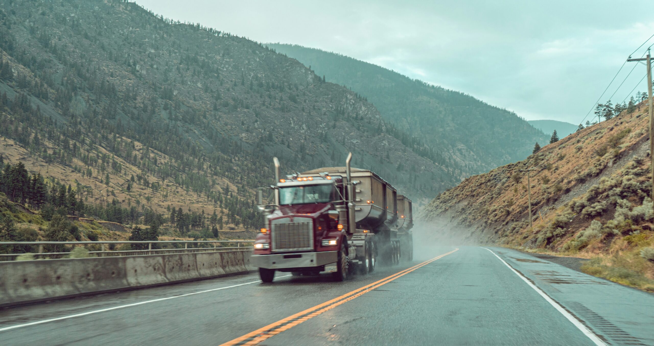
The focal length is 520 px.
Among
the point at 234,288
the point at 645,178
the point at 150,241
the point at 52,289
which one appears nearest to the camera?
the point at 52,289

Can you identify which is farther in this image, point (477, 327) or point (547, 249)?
point (547, 249)

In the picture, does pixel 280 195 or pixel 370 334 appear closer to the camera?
pixel 370 334

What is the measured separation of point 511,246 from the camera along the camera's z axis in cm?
5328

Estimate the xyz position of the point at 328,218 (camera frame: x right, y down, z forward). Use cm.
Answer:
(6, 134, 1552)

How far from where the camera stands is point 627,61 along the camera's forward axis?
23.0 metres

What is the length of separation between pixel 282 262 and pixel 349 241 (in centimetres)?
322

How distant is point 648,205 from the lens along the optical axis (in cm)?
2755

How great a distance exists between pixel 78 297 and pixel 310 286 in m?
5.51

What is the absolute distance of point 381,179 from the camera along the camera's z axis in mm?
22609

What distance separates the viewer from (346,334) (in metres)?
6.66

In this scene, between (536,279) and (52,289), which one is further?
(536,279)

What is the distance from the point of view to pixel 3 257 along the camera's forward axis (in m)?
30.4

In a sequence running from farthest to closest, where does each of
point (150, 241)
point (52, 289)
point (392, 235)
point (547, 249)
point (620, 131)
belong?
1. point (620, 131)
2. point (547, 249)
3. point (392, 235)
4. point (150, 241)
5. point (52, 289)

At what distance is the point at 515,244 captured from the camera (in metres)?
53.8

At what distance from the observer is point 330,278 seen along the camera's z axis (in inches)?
652

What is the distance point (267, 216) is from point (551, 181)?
5281 cm

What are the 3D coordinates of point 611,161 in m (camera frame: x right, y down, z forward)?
(23.35, -0.96, 42.94)

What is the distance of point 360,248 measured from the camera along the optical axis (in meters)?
17.5

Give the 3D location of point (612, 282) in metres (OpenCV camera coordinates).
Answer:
(7.79, 2.99, 14.26)

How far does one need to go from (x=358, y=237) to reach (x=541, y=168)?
62.3 metres

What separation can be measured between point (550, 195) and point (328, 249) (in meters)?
47.0

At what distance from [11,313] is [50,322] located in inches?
67.4
